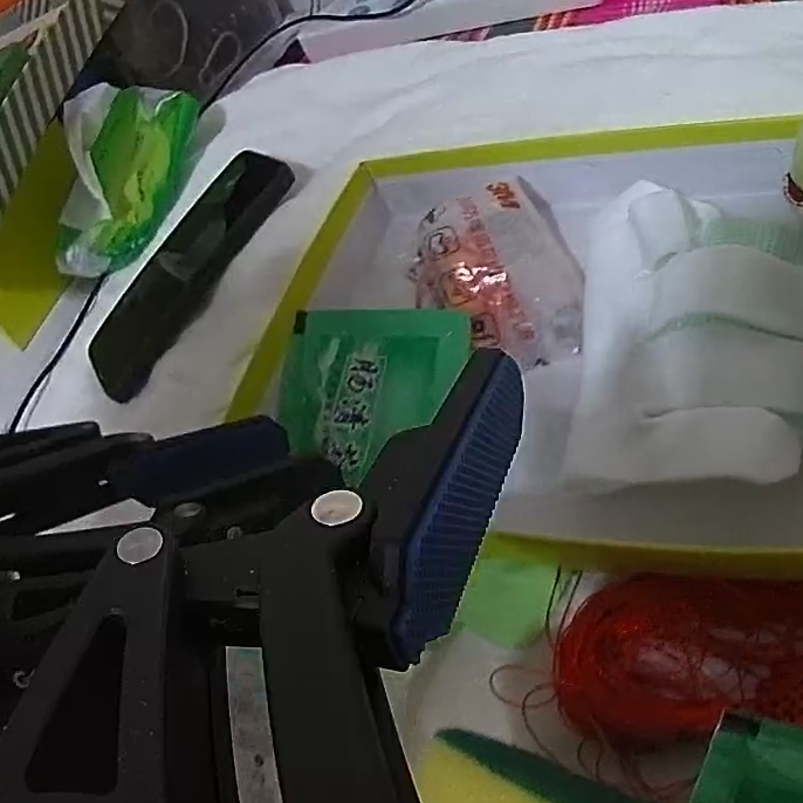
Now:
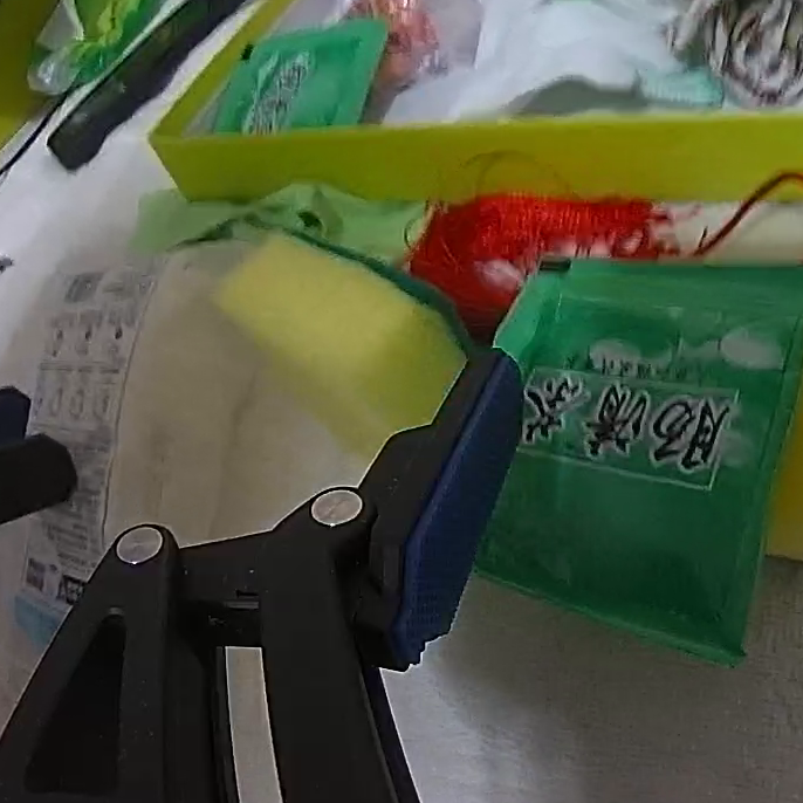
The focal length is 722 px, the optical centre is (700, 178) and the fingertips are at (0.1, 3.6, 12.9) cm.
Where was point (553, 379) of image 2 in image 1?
out of view
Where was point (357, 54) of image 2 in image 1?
[438, 357]
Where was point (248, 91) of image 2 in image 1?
[312, 389]
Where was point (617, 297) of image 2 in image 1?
out of view
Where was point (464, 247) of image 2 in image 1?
[611, 649]
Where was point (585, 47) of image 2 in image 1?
[729, 412]
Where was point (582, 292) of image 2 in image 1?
[781, 769]
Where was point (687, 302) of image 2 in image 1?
out of view
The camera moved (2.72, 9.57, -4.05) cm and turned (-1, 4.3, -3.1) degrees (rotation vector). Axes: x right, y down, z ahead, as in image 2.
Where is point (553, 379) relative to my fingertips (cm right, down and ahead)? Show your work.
Match in image 1: out of view, so can't triangulate
Depth ≈ 13.5 cm
Right of the camera ≈ -2.9 cm
Down from the camera ≈ 3.9 cm
From the fingertips = (right, down, depth) − fingertips = (-2.9, 3.9, 13.5) − (0.1, 3.6, 12.9) = (-3.0, 0.3, 0.6) cm
Between the fingers? maybe
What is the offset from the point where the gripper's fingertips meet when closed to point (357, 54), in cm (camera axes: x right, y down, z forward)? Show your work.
Match in image 1: (438, 357)
Lens distortion: too large to triangulate
Depth ≈ 24.7 cm
Right of the camera ≈ -12.9 cm
Down from the camera ≈ -4.7 cm
From the fingertips = (right, down, depth) − fingertips = (-12.9, -4.7, 24.7) − (0.1, 3.6, 12.9) = (-13.0, -8.3, 11.8) cm
Between the fingers? no
